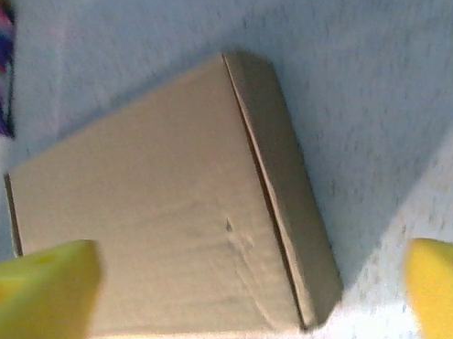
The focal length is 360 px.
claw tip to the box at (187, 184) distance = 5 in
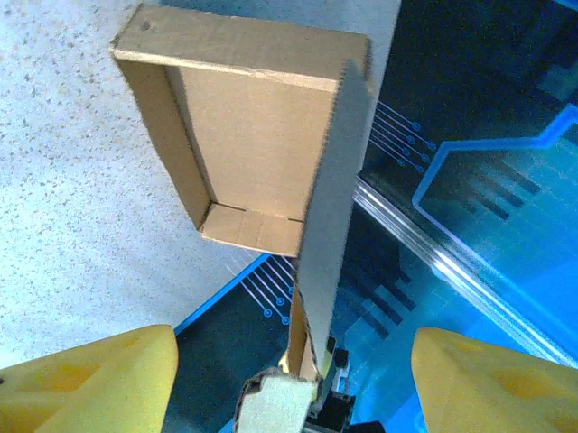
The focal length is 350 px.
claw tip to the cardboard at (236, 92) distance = 10 in
